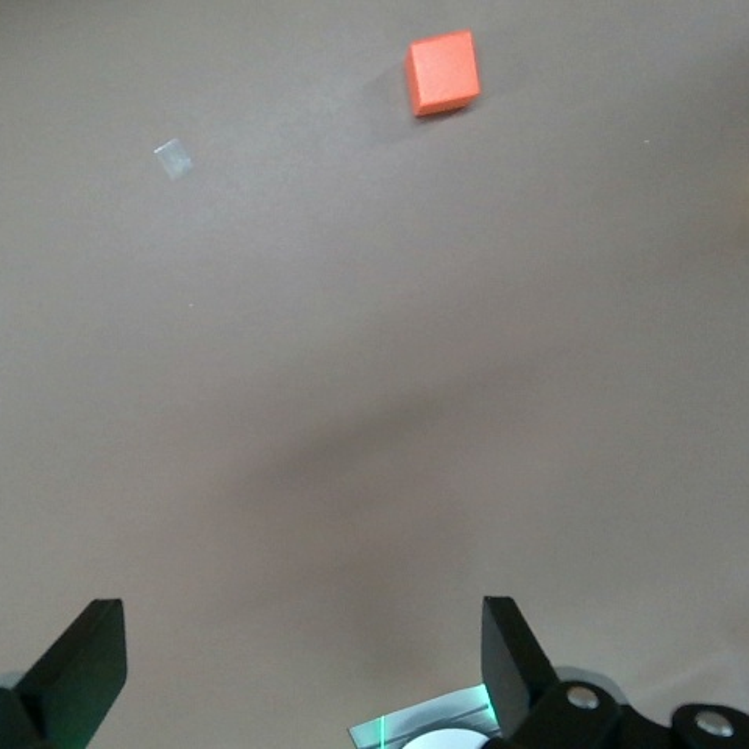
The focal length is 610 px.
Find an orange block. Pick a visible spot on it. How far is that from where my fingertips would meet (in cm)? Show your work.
Where the fingertips would meet: pixel (305, 609), depth ≈ 16.4 cm
Orange block: pixel (440, 63), depth ≈ 48.6 cm
Ahead = object depth − fingertip depth = 48.6 − 16.4 = 32.2 cm
Right of the fingertips ≈ 8.9 cm
Down from the fingertips ≈ -32.0 cm
Straight-line distance = √(ahead² + right² + down²) = √(32.2² + 8.9² + (-32.0)²) = 46.3 cm
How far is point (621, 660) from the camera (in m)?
0.68
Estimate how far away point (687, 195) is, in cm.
55.7
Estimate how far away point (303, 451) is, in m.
0.61
